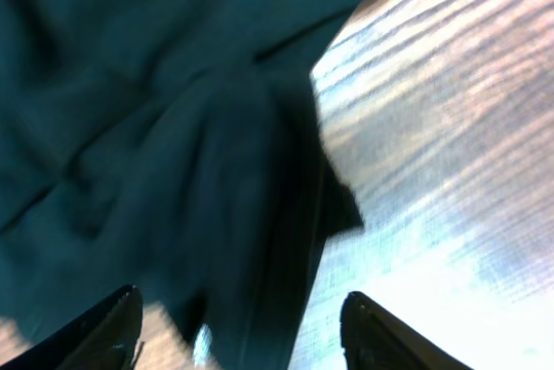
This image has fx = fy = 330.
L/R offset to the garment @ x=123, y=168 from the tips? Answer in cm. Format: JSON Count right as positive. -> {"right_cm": -5.1}
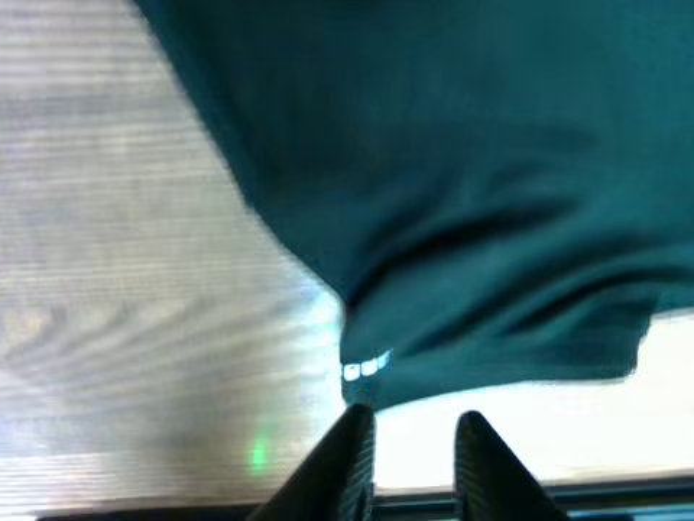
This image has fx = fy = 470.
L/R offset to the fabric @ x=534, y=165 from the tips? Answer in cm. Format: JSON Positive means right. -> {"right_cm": 4.0}
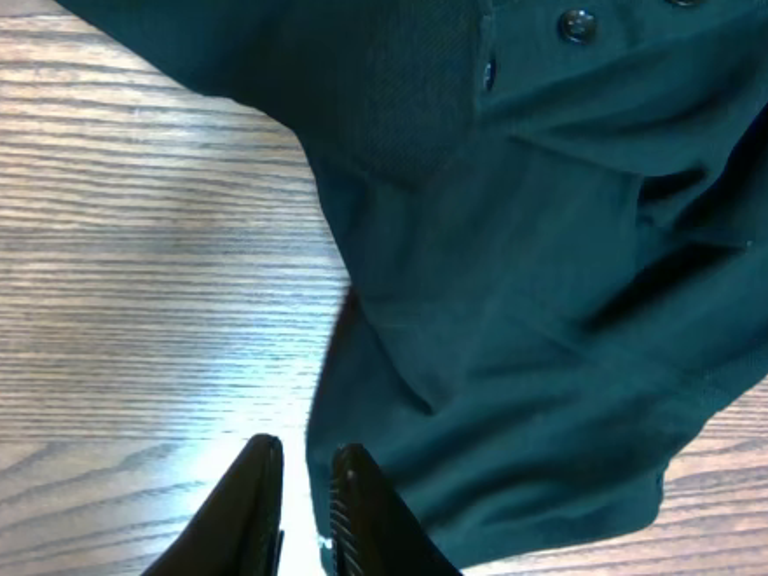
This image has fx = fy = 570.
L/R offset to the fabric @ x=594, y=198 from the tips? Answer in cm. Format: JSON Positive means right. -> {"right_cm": 10.1}
